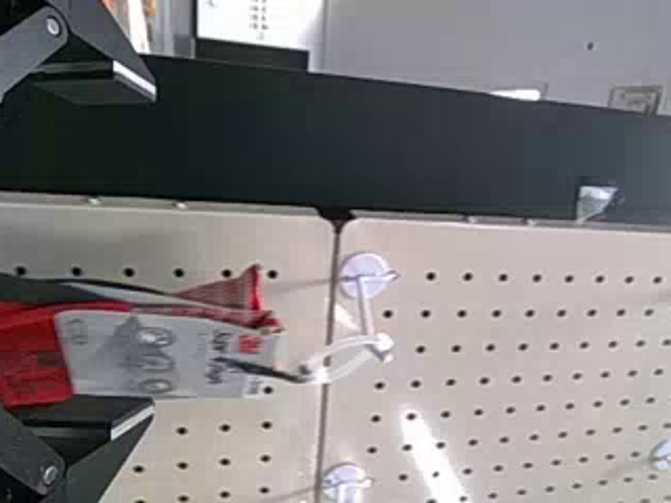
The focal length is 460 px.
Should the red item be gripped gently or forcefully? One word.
Gently
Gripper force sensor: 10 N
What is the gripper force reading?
It reads 10 N.
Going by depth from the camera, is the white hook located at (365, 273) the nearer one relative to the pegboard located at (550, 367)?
Yep
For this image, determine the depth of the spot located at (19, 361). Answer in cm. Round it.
Approx. 19 cm
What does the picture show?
A black gripper holds a red item with a white and grey label near a white hook on a beige pegboard.
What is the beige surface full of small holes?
It is a pegboard.
